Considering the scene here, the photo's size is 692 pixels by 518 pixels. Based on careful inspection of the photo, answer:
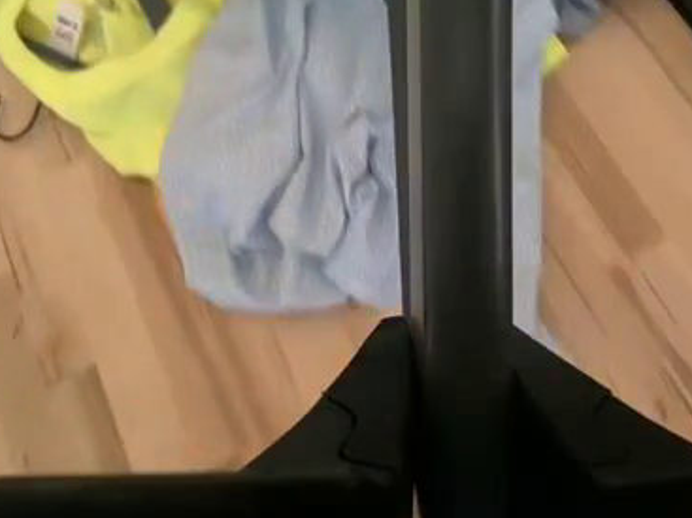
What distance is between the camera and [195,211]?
0.425m

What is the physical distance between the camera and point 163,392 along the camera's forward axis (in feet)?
1.471

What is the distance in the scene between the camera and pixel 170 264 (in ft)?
1.551

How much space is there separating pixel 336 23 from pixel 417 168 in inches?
14.28

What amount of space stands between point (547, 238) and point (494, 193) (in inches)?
13.75

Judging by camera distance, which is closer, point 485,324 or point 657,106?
point 485,324

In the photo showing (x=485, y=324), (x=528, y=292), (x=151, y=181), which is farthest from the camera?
(x=151, y=181)

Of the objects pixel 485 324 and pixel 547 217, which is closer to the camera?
pixel 485 324

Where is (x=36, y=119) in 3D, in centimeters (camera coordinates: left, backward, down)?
(26.3, -53.8, -12.0)

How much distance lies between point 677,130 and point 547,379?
39.1 cm

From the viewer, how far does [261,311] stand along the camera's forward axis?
444 millimetres

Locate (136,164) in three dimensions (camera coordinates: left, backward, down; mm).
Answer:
(161, -484, -73)

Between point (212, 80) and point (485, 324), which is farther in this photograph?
point (212, 80)

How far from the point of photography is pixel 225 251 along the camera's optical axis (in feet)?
1.386

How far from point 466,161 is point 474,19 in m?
0.017

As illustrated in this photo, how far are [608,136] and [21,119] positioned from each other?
1.575 feet

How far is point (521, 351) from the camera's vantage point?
0.285 feet

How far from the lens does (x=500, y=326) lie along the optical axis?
0.078m

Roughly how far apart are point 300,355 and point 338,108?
0.558 ft

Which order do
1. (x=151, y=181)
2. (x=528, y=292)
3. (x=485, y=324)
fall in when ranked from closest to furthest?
(x=485, y=324), (x=528, y=292), (x=151, y=181)

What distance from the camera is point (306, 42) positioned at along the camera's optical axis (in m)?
0.412

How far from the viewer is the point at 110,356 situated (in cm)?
46.6

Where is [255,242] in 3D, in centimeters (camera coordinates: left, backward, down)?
(6.0, -42.0, -1.2)
